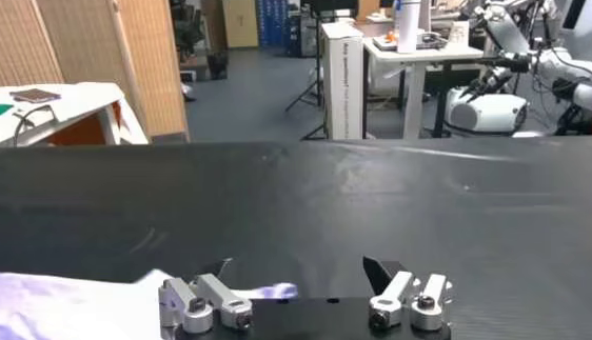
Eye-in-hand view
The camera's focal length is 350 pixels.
Between the spot at x=425, y=114 and the spot at x=370, y=203, the lens is nearest to the spot at x=370, y=203.
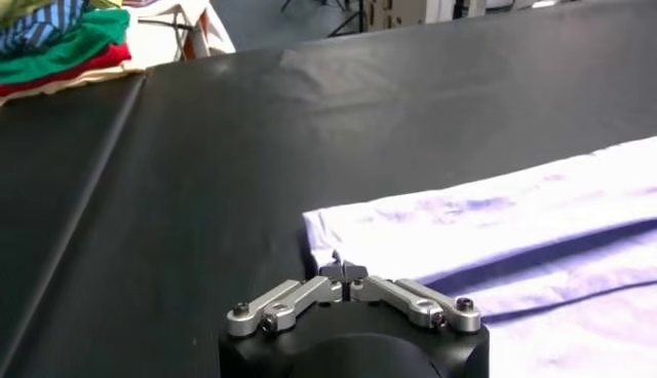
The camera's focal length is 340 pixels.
Between the spot at x=500, y=50 and the spot at x=236, y=141, the lens is nearest to the spot at x=236, y=141.
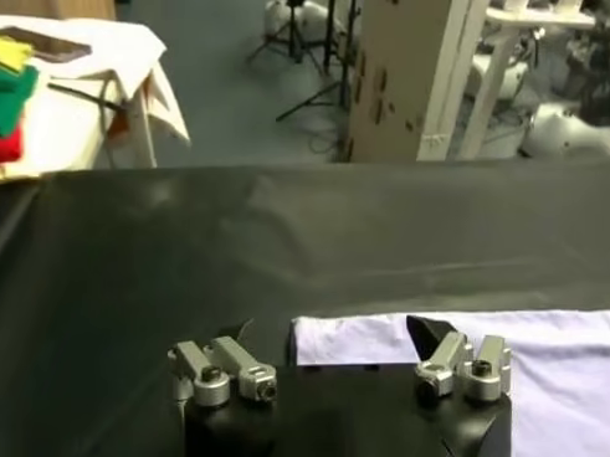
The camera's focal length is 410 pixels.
Between the spot at x=577, y=137 and the spot at x=225, y=73, the lens is nearest to the spot at x=577, y=137.
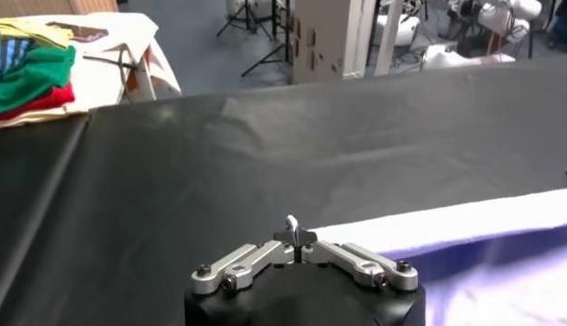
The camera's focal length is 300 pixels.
Between the spot at x=115, y=265 and the spot at x=463, y=35, the lens is nearest to the spot at x=115, y=265.
